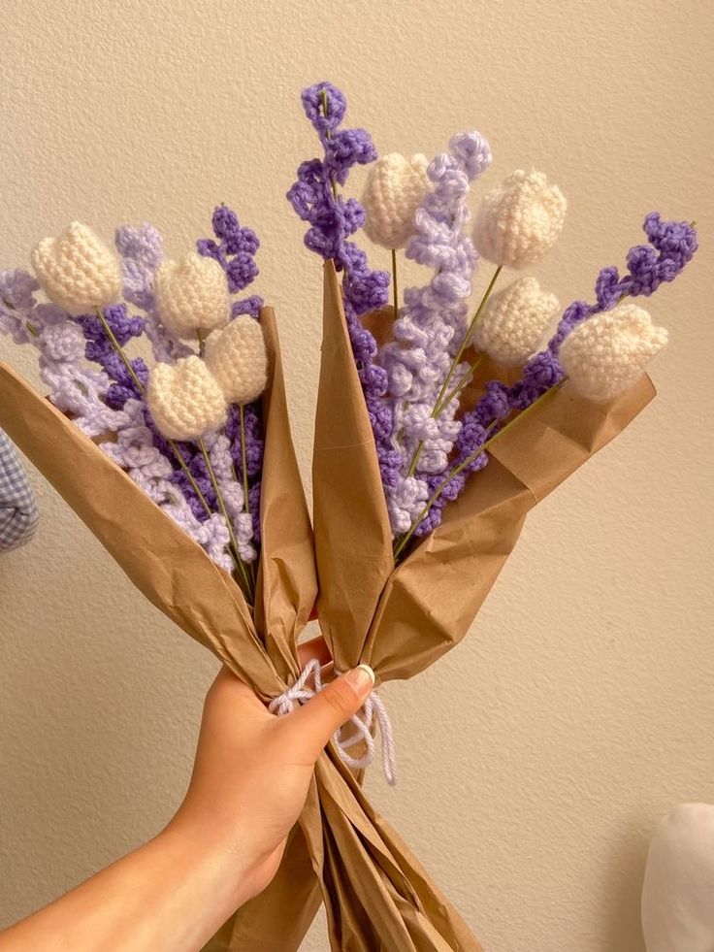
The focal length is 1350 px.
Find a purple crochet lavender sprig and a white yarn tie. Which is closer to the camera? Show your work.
Purple crochet lavender sprig: at (345, 251), depth ≈ 67.7 cm
White yarn tie: at (356, 722), depth ≈ 77.0 cm
Comparison: 67.7 < 77.0
Closer: purple crochet lavender sprig
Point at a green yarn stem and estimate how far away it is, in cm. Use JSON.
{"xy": [453, 370], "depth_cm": 72.7}
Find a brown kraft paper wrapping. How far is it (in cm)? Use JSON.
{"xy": [464, 535], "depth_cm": 73.5}
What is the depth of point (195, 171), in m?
0.97
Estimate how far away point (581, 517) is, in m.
0.98
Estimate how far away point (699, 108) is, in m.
0.96
